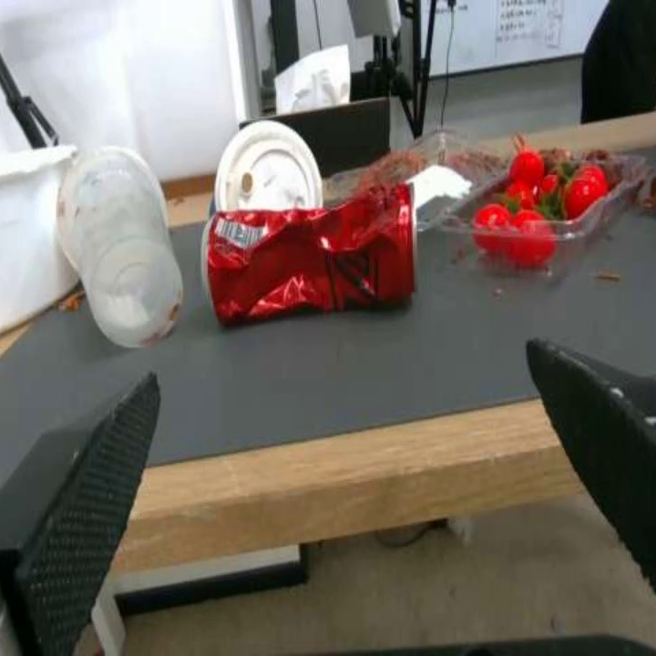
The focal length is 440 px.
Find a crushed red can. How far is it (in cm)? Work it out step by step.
Position in the image: (271, 262)
Opposite edges: (202, 267), (414, 242)
Apparent span = sqrt((414 - 202)^2 + (267 - 242)^2) = 213 px
Physical span ≈ 12.9 cm
Distance from the camera = focal length * physical span / apparent span = 440 * 12.9 / 213 = 26.6 cm
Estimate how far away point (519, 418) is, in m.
0.19
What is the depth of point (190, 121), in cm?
72.0
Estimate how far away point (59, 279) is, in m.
0.38
